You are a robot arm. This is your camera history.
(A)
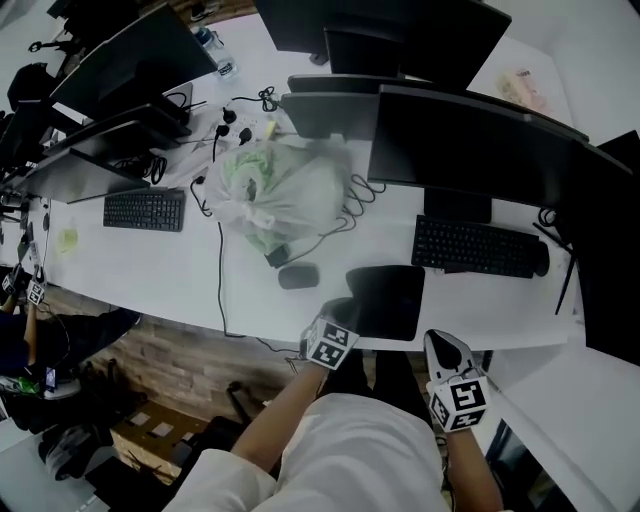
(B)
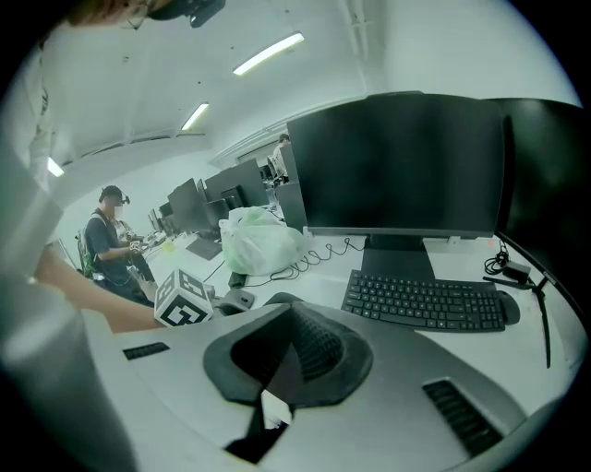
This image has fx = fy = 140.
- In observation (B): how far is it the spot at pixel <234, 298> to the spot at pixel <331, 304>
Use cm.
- 28.6 centimeters.
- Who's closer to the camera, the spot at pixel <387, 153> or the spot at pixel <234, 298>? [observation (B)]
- The spot at pixel <387, 153>.
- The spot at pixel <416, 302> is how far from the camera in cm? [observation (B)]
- 23.7 centimeters.
